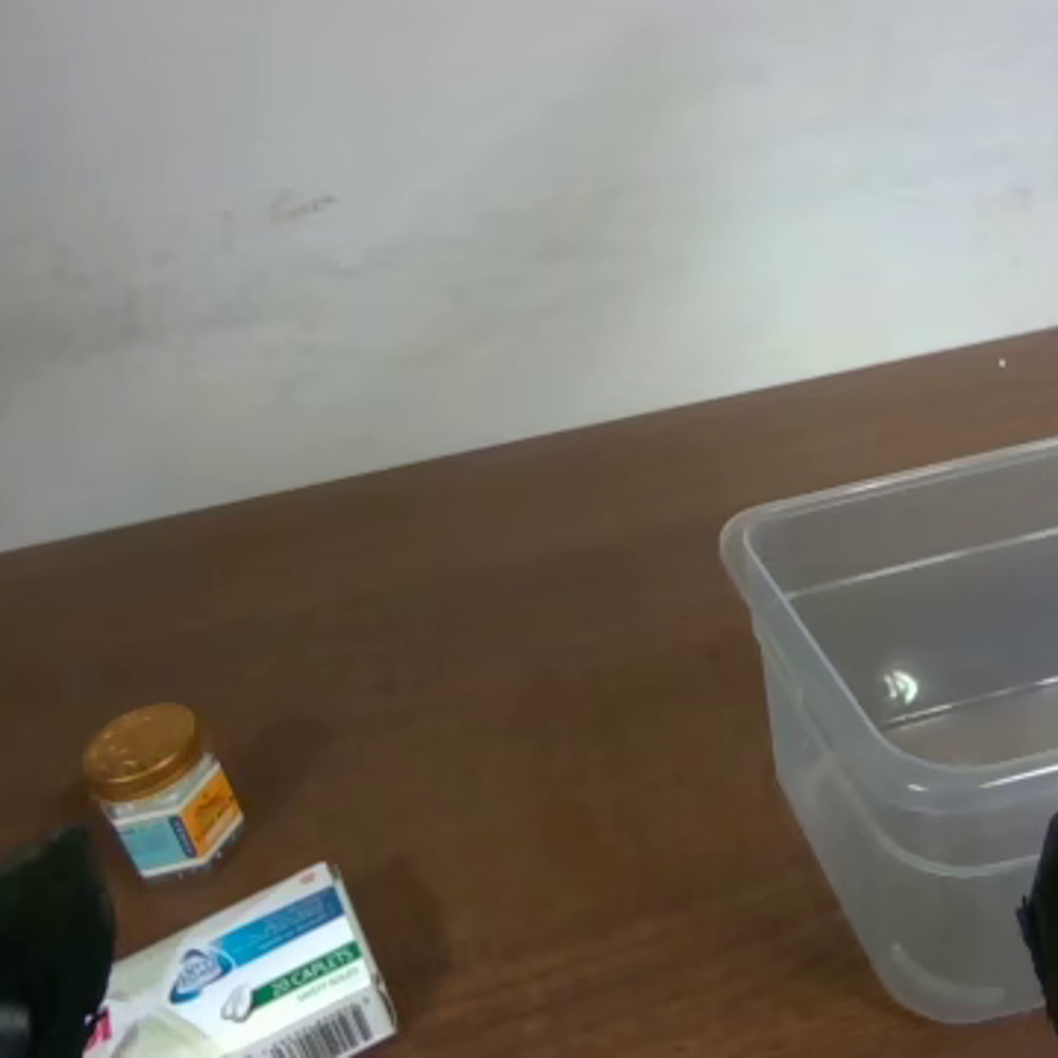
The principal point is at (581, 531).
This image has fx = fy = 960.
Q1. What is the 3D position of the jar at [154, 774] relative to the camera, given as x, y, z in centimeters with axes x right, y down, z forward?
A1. -14.1, 8.0, 31.3

